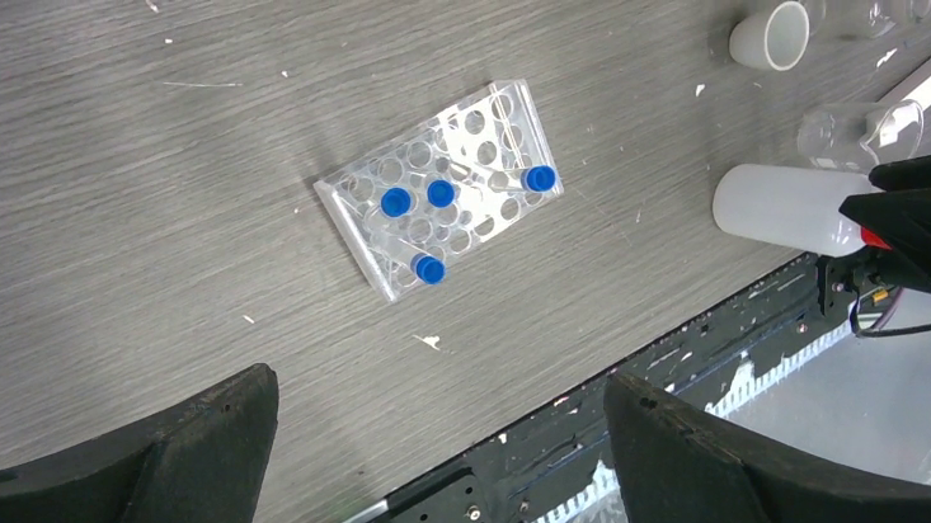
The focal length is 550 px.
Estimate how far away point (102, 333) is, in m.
0.29
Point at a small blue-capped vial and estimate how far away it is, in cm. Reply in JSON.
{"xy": [438, 191], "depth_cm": 26.3}
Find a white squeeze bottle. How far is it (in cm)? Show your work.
Position in the image: (775, 202)
Endpoints: (793, 246), (800, 169)
Span in pixels = √((800 - 793)² + (246 - 169)²) = 77 px
Actual span ≈ 5.6 cm
Distance = focal length × actual span / span in pixels = 550 × 5.6 / 77 = 40.0 cm
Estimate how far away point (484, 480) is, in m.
0.44
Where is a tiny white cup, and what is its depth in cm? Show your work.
Position in the image: (767, 41)
Endpoints: (732, 36), (809, 36)
Span in pixels = 809 - 732 = 77 px
Actual span ≈ 5.4 cm
Distance = focal length × actual span / span in pixels = 550 × 5.4 / 77 = 38.6 cm
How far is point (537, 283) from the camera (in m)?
0.41
